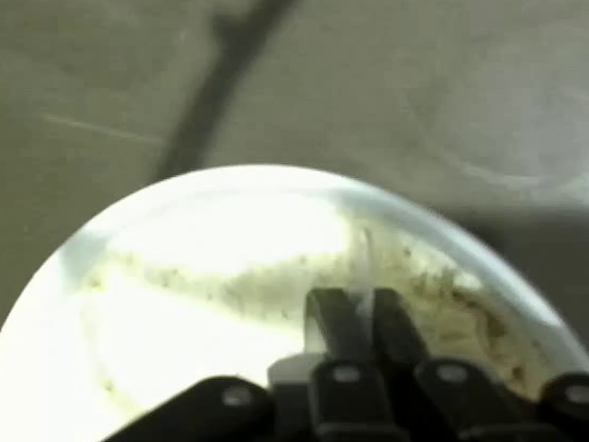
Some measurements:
Quick check: how far is the spot at pixel (x=351, y=91) from the spot at pixel (x=267, y=79) in cm? 2.7 centimeters
Quick check: how far is the spot at pixel (x=29, y=234) from the scoop at (x=366, y=259) in cm? 14.8 centimeters
Quick check: how far is the spot at pixel (x=553, y=326) from the spot at pixel (x=364, y=19) in cm? 11.5 centimeters
Quick check: how far is the spot at pixel (x=52, y=357) from the spot at pixel (x=151, y=265) in cm? 3.7 centimeters
